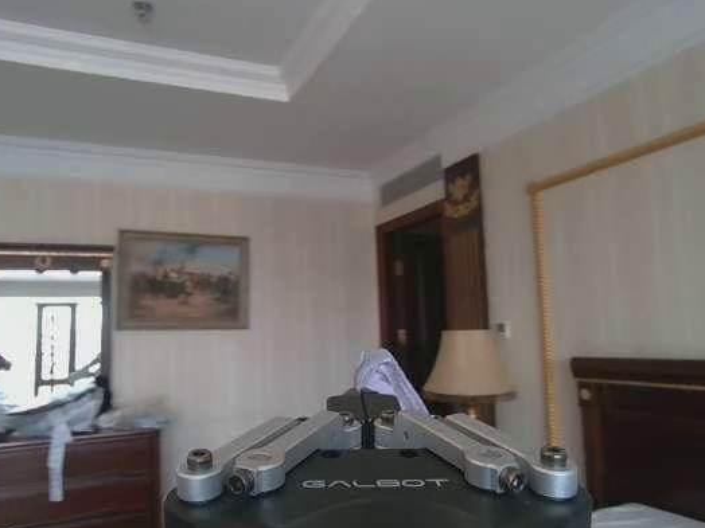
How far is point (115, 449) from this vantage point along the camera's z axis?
8.400 feet

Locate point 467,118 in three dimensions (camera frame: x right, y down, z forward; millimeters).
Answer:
(624, -791, 2944)

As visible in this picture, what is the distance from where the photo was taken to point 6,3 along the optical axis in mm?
1990

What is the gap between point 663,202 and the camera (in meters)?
1.961

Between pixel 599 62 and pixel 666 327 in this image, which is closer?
pixel 666 327

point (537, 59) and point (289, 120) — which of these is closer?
point (537, 59)

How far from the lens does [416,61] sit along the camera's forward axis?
7.751 feet

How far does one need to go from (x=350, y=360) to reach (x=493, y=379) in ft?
4.874

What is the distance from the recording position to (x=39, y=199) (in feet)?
9.882

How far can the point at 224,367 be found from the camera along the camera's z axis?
10.961ft

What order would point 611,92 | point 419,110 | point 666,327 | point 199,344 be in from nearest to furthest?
point 666,327 < point 611,92 < point 419,110 < point 199,344

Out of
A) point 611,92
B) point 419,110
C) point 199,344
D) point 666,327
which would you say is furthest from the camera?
point 199,344

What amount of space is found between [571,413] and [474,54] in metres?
1.603

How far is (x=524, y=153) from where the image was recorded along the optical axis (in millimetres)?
2604

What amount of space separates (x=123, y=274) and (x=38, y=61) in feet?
4.323

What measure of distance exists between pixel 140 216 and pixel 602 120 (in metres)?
2.569

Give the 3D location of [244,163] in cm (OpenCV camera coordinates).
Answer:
(-73.2, -67.9, 357.1)

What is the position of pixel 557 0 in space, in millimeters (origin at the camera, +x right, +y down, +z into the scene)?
(743, -957, 1977)

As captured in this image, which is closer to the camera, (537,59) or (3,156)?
(537,59)

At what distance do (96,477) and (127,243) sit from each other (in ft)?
4.452

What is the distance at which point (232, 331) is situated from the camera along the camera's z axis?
11.131ft

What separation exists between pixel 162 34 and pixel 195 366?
1.921 metres

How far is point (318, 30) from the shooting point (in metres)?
2.231
